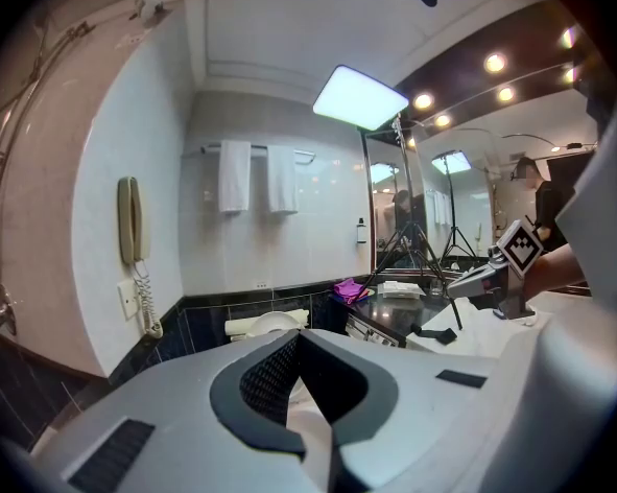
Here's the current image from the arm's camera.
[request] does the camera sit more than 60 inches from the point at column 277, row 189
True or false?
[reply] False
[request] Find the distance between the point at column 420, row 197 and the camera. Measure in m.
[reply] 0.981
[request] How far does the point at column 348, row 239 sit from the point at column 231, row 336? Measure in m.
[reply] 0.862
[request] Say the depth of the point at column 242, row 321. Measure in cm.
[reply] 70.3
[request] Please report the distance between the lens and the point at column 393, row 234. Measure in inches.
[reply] 44.7
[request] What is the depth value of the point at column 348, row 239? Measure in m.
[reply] 1.001
